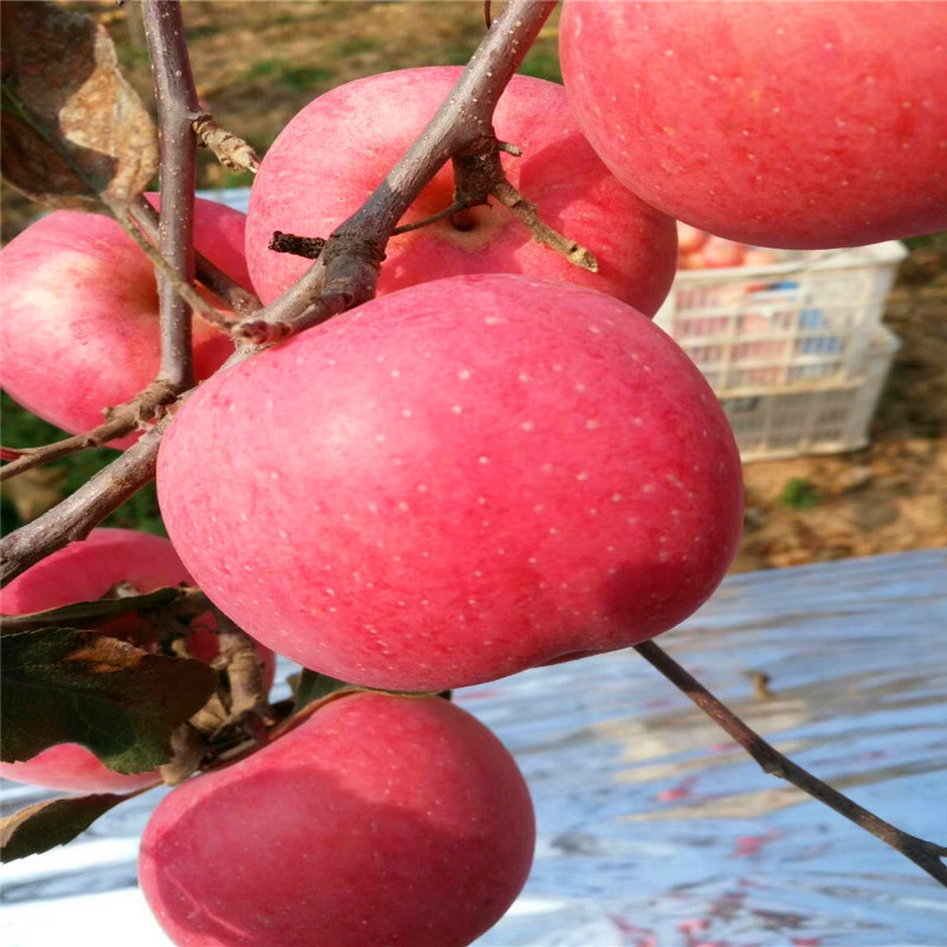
the apple stem @ (543, 227) z-depth: 28.3 centimeters
the apple stem @ (543, 227) aperture needed: 0.3 centimeters
the red apple @ (456, 483) max extent: 8.6 centimeters
